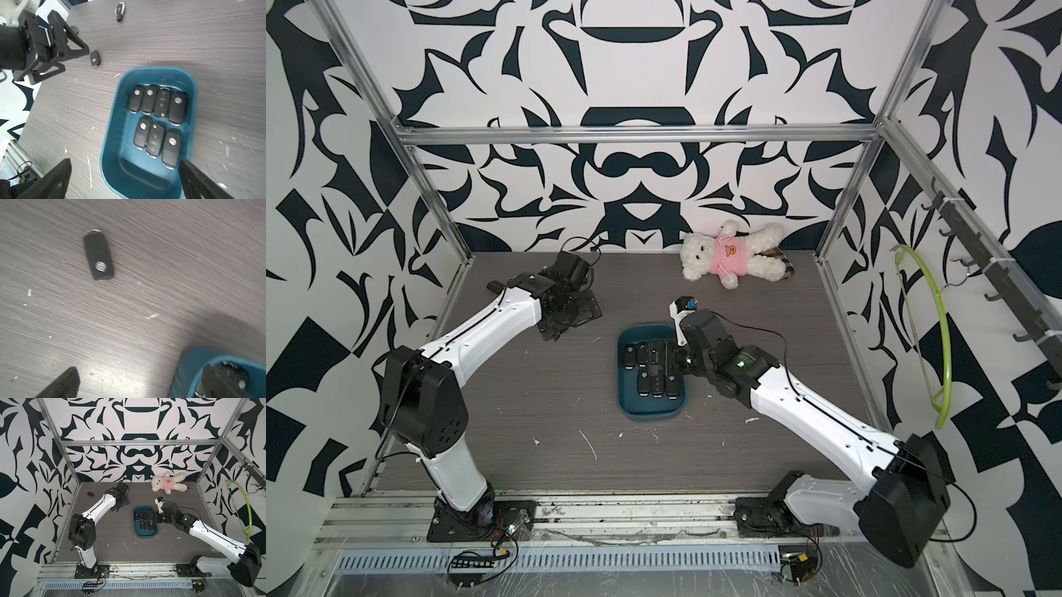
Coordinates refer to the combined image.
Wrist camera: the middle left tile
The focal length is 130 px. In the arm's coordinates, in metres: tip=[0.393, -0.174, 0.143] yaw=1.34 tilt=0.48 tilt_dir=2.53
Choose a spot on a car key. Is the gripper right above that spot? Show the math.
Car key: pixel (98, 255)
Spot straight below the gripper: (123, 330)
Offset right in the picture ≈ -0.037 m
Offset up in the picture ≈ 0.107 m
Picture right, in the arm's axes = (cos(yaw), sin(yaw)) = (cos(1.34), sin(1.34)) = (0.229, 0.973)
Picture up, in the arm's axes = (-sin(yaw), cos(yaw)) = (-0.973, 0.229)
Move = offset right × picture right + offset up × picture up = -0.037 × (0.229, 0.973) + 0.107 × (-0.973, 0.229) = (-0.113, -0.011) m
New position = tip + move = (0.393, -0.174) + (-0.113, -0.011) = (0.280, -0.185) m
Length of the move = √((-0.113)² + (-0.011)²) = 0.114 m
Lined up (within 0.02 m)? 0.114 ≥ 0.02, so no
